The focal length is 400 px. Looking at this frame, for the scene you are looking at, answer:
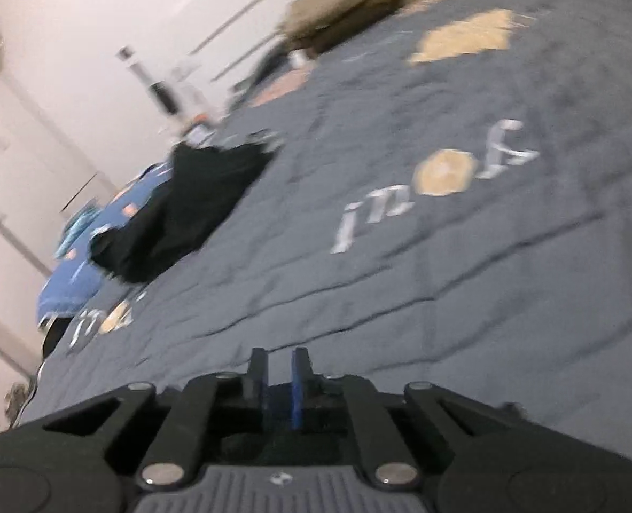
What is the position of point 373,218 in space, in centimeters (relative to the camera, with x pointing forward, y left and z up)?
(36.1, -5.2, 3.5)

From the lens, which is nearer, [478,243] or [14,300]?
[478,243]

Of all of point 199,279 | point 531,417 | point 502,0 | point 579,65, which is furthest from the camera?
point 502,0

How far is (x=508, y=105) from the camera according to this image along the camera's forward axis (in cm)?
34.9

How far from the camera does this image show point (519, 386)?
0.18 m

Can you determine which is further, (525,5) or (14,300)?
(14,300)

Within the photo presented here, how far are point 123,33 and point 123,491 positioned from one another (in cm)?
212.2

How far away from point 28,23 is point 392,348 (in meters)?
2.52

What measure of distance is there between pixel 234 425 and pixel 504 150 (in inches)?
12.28

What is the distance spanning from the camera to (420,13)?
0.86 metres

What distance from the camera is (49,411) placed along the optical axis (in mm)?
504

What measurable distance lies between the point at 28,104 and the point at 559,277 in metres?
2.75

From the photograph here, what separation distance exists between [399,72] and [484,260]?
49.1cm

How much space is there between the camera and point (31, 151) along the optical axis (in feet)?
6.10

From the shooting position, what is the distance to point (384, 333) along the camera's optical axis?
261 millimetres

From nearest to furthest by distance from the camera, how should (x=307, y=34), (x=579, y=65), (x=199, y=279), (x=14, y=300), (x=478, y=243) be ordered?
1. (x=478, y=243)
2. (x=579, y=65)
3. (x=199, y=279)
4. (x=307, y=34)
5. (x=14, y=300)

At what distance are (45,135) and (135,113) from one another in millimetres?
693

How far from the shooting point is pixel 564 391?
15.9cm

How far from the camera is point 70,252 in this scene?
1.00 meters

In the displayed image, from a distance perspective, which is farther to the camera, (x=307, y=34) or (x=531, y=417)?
(x=307, y=34)

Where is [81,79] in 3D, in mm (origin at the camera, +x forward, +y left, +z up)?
(1788, 1285, 1004)

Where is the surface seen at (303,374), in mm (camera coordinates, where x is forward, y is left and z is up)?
(109, 3, -33)

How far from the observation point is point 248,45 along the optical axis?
4.938ft
